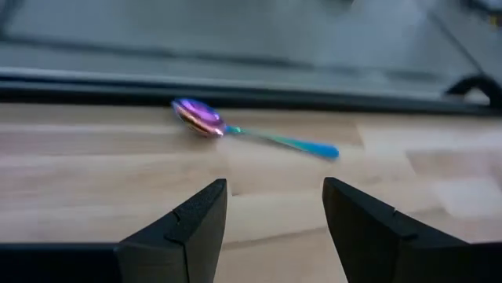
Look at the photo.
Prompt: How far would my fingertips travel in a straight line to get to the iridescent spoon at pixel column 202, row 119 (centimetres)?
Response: Close to 14.5 centimetres.

